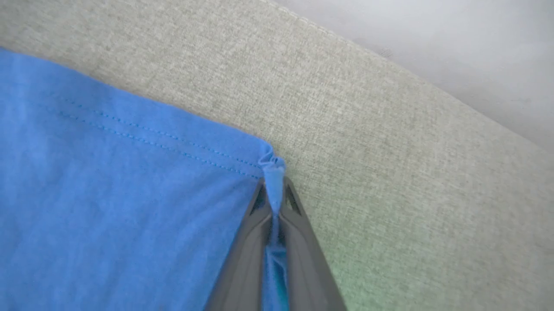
- farther from camera: the spot at pixel [466, 267] or the spot at pixel [494, 14]?
- the spot at pixel [494, 14]
- I'd like to know the distance between the spot at pixel [491, 298] and the spot at pixel [514, 172]. Roughly is fine. Say it as you would aloud.
- eight centimetres
- camera to the spot at pixel [514, 172] distance pls
Roughly is fine. Say it as you would aloud.
- thirteen centimetres
- Seen from the camera, which is farther off, the spot at pixel [491, 263] or the spot at pixel [507, 42]?
- the spot at pixel [507, 42]
